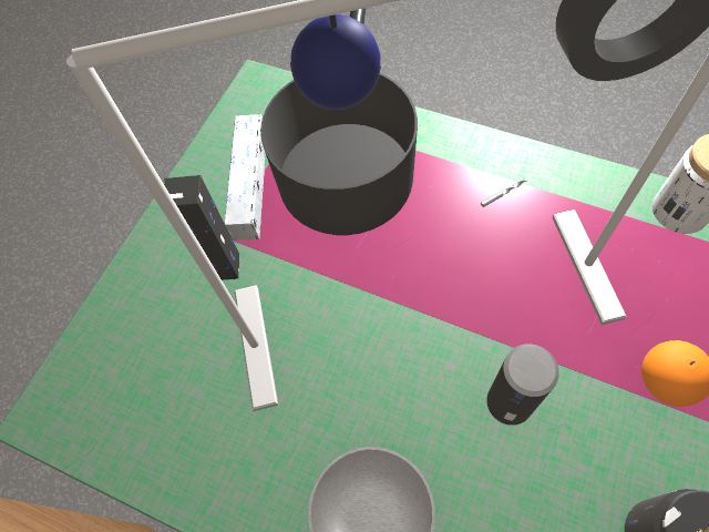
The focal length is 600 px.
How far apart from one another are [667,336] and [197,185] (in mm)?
579

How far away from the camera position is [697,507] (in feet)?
1.777

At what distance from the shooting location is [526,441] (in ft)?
2.232

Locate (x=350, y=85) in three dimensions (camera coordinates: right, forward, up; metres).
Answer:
(-0.002, 0.358, 0.108)

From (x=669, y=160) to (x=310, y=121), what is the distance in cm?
113.0

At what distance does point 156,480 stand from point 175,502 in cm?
3.5

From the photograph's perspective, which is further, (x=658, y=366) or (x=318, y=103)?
(x=658, y=366)

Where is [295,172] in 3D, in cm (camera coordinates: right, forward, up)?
(-8.6, 86.7, 13.5)

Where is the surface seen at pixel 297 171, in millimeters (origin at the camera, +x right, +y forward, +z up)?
(-83, 867, 137)

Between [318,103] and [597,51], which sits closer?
[318,103]

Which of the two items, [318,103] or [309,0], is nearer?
[309,0]

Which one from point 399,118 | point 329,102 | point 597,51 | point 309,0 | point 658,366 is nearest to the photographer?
point 309,0

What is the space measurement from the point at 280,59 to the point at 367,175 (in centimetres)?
111.9

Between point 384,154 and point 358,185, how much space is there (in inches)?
6.85

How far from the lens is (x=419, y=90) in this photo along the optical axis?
1734 millimetres

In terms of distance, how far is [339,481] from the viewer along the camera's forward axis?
66.2cm

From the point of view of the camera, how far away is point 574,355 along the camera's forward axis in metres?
0.721

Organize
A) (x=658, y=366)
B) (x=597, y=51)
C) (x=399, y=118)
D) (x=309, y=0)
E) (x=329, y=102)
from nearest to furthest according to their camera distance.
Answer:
1. (x=309, y=0)
2. (x=329, y=102)
3. (x=597, y=51)
4. (x=658, y=366)
5. (x=399, y=118)

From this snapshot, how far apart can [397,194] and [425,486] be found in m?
0.360

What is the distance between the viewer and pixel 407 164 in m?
0.752

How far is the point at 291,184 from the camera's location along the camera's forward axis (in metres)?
0.739

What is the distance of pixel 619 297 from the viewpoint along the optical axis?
29.57 inches

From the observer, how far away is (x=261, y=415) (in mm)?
714
